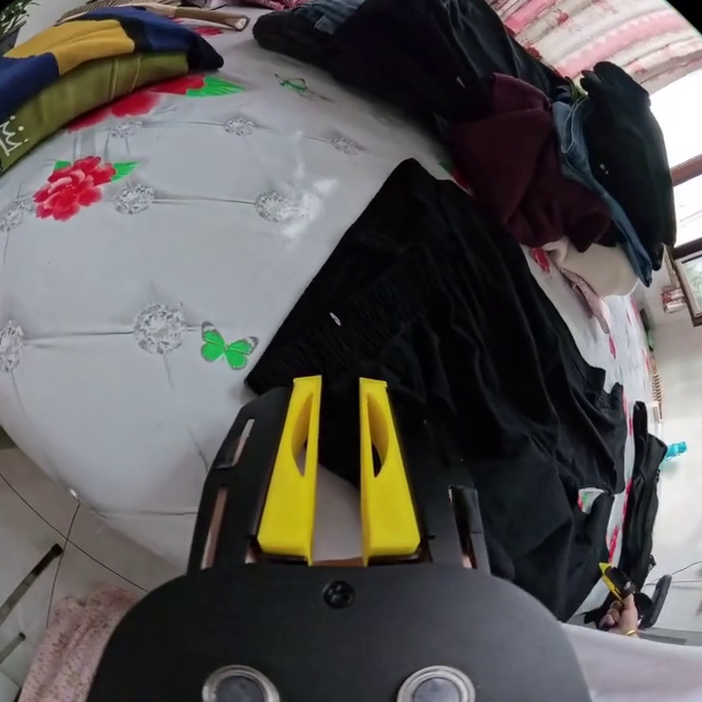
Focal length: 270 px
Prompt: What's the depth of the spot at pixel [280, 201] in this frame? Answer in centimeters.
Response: 26.1 centimeters

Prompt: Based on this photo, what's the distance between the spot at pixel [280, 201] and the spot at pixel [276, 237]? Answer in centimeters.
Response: 4.9 centimeters

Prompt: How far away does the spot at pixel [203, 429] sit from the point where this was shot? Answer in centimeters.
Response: 17.5 centimeters

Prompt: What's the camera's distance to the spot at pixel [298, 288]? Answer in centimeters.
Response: 24.4 centimeters

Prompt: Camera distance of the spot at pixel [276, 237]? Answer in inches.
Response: 9.8 inches

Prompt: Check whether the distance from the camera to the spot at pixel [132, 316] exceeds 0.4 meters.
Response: nope

